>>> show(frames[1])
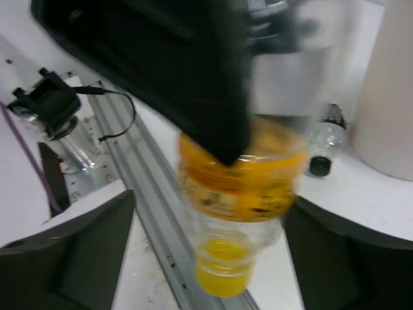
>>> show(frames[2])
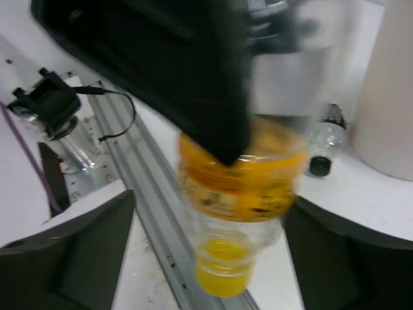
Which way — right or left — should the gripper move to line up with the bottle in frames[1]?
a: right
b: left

a: right

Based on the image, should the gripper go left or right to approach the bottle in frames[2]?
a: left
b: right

b: right

